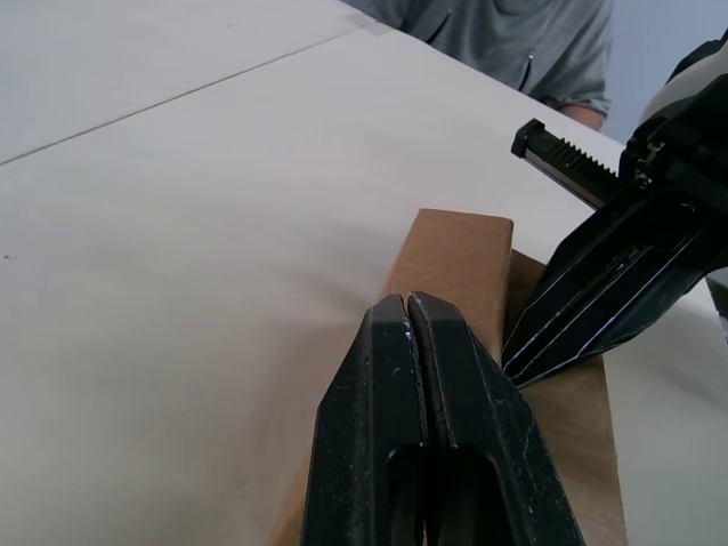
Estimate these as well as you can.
[INFO] distance camera to the point at (286, 521): 9.7 centimeters.
[INFO] measured depth of the point at (515, 442): 5.8 centimeters.
[INFO] the point at (698, 55) z distance from camera: 13.7 centimeters.
